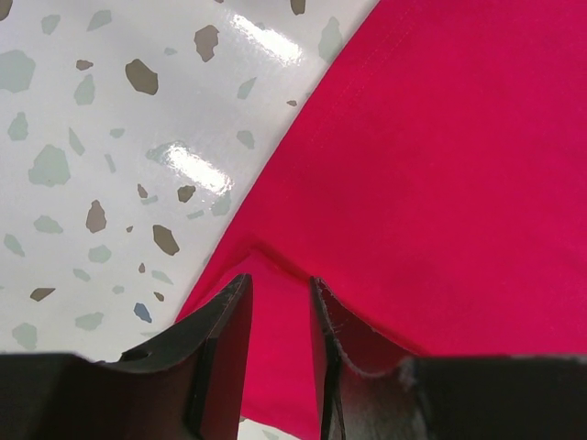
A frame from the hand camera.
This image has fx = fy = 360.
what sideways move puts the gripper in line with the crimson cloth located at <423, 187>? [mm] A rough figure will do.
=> The sideways correction needed to align the end effector with the crimson cloth located at <423, 187> is 79 mm to the right.
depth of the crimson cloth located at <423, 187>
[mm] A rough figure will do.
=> Along the camera's viewing axis, the crimson cloth located at <423, 187> is 204 mm out.
